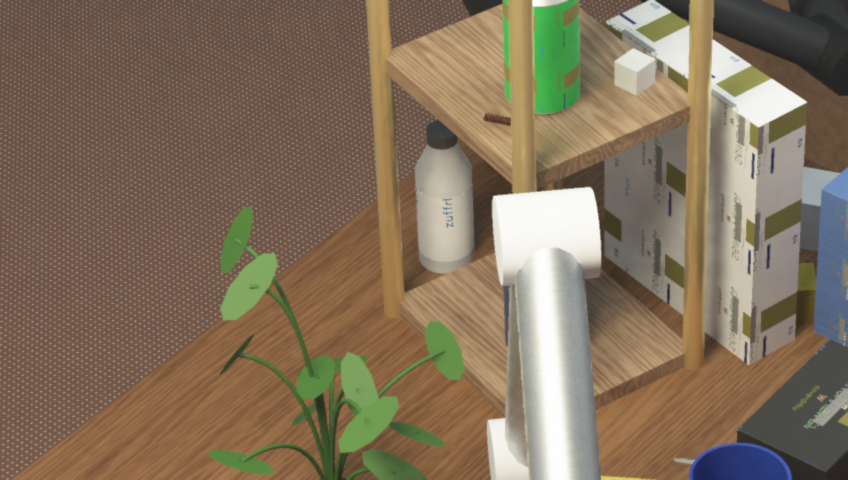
(1) Range to the block at <634, 72>? Round it.
Solution: 2.7 m
(2) If I'm looking through this camera, how far away is the box at <736, 194>? Round it.
Solution: 2.8 m
(3) What's the distance from my viewpoint to the bottle at <444, 202>? Round it.
Solution: 2.9 m
